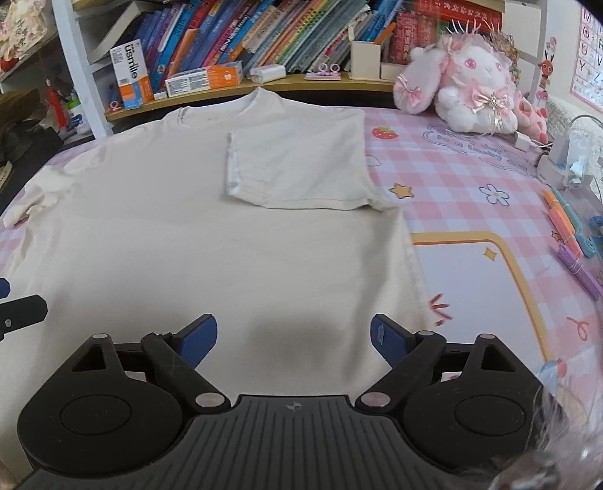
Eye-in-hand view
> Need depth of the pink plush rabbit at (463, 86) from the camera. In cm, please.
32.0 cm
> Need depth of the surface at (378, 68) from the camera. In cm, please.
40.9 cm
> Need depth of the table at (471, 196) from the camera. In cm, please.
26.4 cm
> Need depth of the surface at (140, 349) from the camera. In cm, please.
8.1 cm
> Need depth of the surface at (474, 167) from the camera. In cm, please.
30.4 cm
> Need depth of the surface at (147, 78) from the camera. In cm, please.
43.7 cm
> How far does the camera sit from the surface at (151, 220), in cm?
26.6 cm
> Tell me the distance from the viewpoint to the surface at (419, 97). In cm, please.
36.9 cm
